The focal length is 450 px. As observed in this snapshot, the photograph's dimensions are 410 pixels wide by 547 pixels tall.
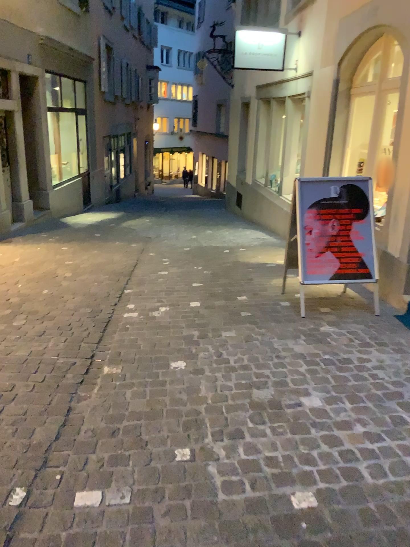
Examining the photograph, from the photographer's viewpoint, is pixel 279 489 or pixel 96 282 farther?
pixel 96 282

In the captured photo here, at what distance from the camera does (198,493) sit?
1786mm

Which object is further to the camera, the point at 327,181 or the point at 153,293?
the point at 153,293

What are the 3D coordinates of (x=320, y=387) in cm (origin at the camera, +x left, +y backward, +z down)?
(-65, -255, 67)

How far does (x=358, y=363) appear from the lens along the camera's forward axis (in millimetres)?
2822

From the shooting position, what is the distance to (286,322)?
355cm

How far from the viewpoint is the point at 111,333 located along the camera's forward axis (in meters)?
3.37

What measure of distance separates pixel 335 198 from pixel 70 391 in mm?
2543

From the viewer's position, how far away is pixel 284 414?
2293mm

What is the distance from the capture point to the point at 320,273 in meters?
3.67

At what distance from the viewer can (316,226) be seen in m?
3.71

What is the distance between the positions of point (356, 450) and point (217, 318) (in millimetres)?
1790

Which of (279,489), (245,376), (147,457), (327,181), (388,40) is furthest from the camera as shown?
(388,40)

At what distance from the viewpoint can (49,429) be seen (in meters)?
2.19

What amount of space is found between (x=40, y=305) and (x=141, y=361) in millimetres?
1400

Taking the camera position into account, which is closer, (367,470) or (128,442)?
(367,470)

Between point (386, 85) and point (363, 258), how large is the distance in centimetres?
169

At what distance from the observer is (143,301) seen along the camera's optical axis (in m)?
4.10

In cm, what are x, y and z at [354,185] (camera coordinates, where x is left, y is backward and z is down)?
(-126, -379, -68)

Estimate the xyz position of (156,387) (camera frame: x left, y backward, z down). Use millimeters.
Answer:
(276, -2594, 681)

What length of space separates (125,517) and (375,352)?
1946 mm

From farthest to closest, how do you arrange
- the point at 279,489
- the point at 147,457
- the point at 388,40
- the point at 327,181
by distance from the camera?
1. the point at 388,40
2. the point at 327,181
3. the point at 147,457
4. the point at 279,489

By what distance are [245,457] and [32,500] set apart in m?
0.88
